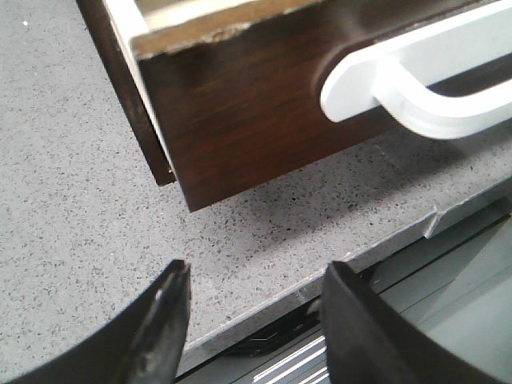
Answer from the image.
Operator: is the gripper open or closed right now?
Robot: it's open, with a clear gap between the two fingers.
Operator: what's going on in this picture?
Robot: a dark brown wooden box or drawer with a white curved handle sits over a speckled grey surface, with two dark gripper fingers at the bottom of the view.
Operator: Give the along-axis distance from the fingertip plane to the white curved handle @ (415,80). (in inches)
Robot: 1.5 inches.
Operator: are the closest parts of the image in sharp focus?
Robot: no, the dark shapes at the bottom edge look blurry while the speckled surface is sharper.
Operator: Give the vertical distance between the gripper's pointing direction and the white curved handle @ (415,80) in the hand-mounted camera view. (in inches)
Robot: Up by 2.2 inches.
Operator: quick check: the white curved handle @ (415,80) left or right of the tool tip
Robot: Right.
